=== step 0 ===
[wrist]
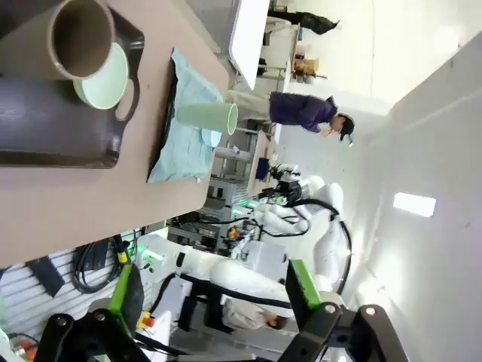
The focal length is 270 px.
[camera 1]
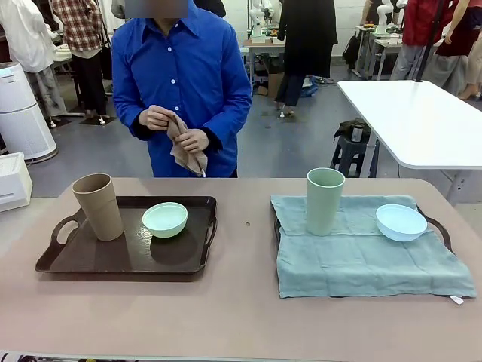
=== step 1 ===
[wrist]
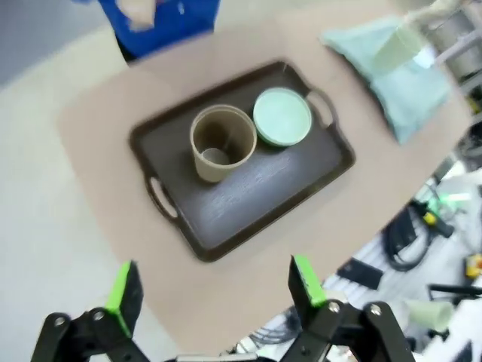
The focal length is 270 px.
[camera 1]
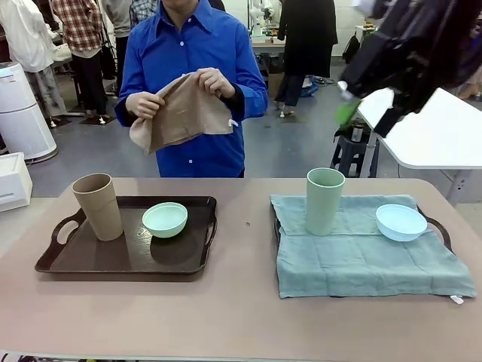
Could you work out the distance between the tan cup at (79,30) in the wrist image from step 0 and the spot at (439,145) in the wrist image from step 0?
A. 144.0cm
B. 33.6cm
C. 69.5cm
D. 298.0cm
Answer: D. 298.0cm
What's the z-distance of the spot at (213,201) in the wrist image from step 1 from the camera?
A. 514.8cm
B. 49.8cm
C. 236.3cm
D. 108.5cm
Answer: B. 49.8cm
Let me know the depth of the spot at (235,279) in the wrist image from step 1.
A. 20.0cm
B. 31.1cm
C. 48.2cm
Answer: C. 48.2cm
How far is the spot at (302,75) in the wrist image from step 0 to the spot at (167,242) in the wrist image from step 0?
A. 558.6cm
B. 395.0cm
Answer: B. 395.0cm
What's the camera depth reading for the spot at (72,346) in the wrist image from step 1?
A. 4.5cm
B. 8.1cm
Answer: B. 8.1cm
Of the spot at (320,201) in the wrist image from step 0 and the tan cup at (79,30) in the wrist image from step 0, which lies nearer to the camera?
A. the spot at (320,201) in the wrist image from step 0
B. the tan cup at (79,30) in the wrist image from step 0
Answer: B. the tan cup at (79,30) in the wrist image from step 0
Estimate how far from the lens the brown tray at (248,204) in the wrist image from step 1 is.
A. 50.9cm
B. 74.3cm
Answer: A. 50.9cm
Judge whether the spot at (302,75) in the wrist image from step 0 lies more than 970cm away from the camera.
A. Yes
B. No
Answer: B. No
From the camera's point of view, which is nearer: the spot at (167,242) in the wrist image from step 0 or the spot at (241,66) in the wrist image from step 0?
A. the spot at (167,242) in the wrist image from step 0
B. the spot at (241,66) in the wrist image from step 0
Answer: A. the spot at (167,242) in the wrist image from step 0
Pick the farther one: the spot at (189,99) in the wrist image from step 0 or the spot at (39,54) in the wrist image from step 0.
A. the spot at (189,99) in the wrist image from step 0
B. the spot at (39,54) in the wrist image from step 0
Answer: A. the spot at (189,99) in the wrist image from step 0
